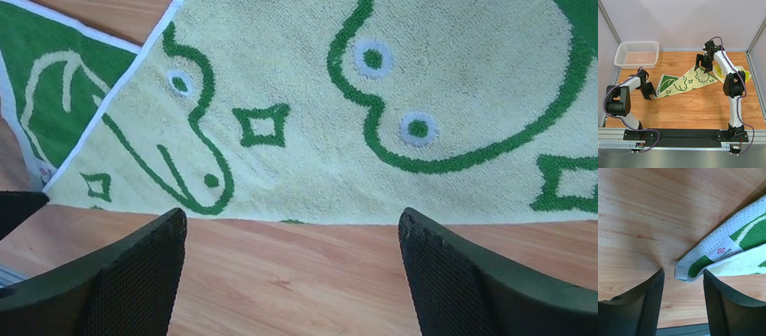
Operator: Relative to my gripper, is the towel located at column 385, row 64 on the left or the right?
Robot: Right.
Operator: Would a 120 mm advance of the TCP along its approach vector fall short of the towel located at column 385, row 64? Yes or no?
Robot: No.
